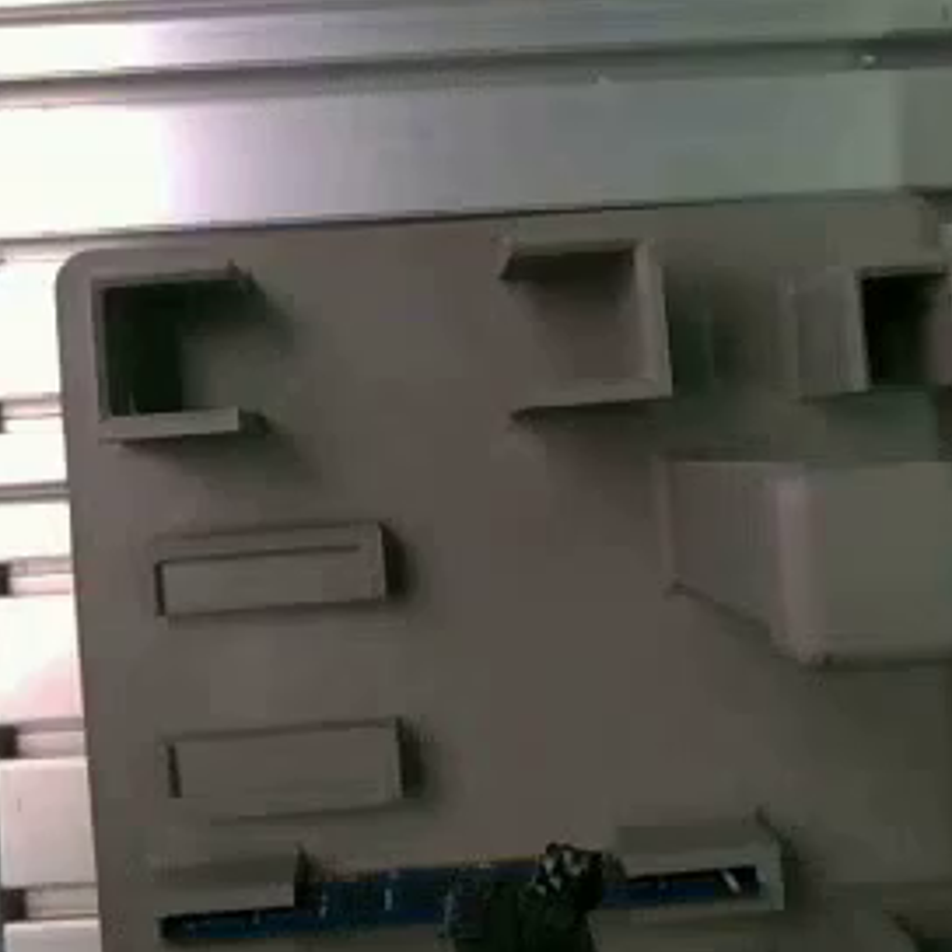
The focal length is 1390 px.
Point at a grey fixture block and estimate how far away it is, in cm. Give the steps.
Position in the image: (330, 561)
Endpoints: (154, 579), (387, 559)
Span in pixels = sqrt((387 - 154)**2 + (579 - 559)**2) = 234 px
Physical span ~ 5.9 cm
Depth = focal length * physical span / span in pixels = 1390 * 5.9 / 234 = 35.0 cm
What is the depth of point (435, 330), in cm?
35.1
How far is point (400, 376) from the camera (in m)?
0.350
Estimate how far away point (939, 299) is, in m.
0.320
